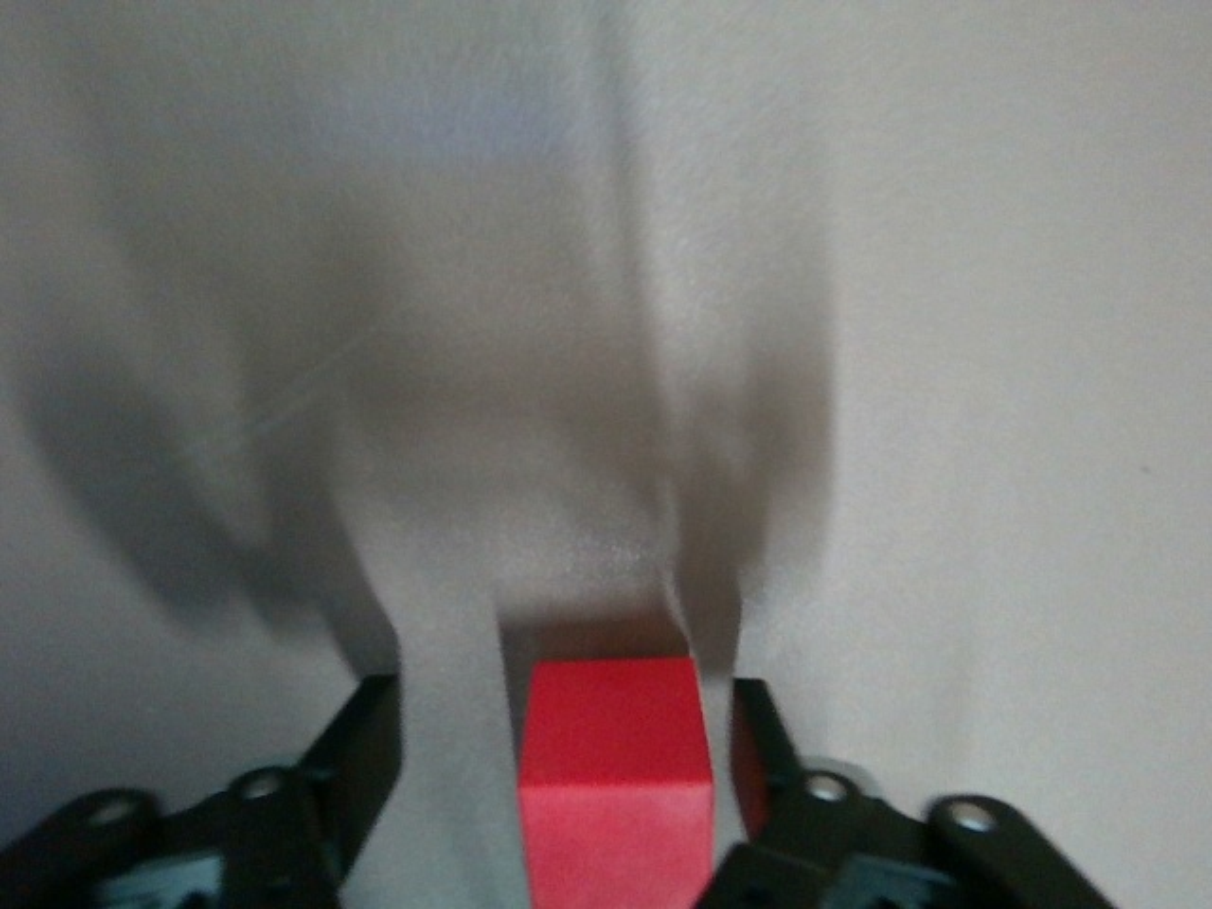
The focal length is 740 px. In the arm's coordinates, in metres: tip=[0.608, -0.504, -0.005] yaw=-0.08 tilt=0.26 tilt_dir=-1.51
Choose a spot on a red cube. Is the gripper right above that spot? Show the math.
Red cube: pixel (614, 777)
Where the gripper would land: (565, 740)
Gap right in the image ≈ 0.011 m
Gap up in the image ≈ 0.019 m (measured in the arm's xy plane; from this camera angle, the point appears below the landing spot)
Image right, in the arm's axes = (cos(yaw), sin(yaw)) = (cos(-0.08), sin(-0.08)) = (0.997, -0.080)
Image up, in the arm's axes = (-sin(yaw), cos(yaw)) = (0.080, 0.997)
Move = gap right * image right + gap up * image up = 0.011 * (0.997, -0.080) + 0.019 * (0.080, 0.997) = (0.012, 0.018) m
New position = tip + move = (0.608, -0.504) + (0.012, 0.018) = (0.620, -0.486) m
Length of the move = sqrt(0.012^2 + 0.018^2) = 0.022 m
Lined up (within 0.02 m)? 0.022 >= 0.02, so no
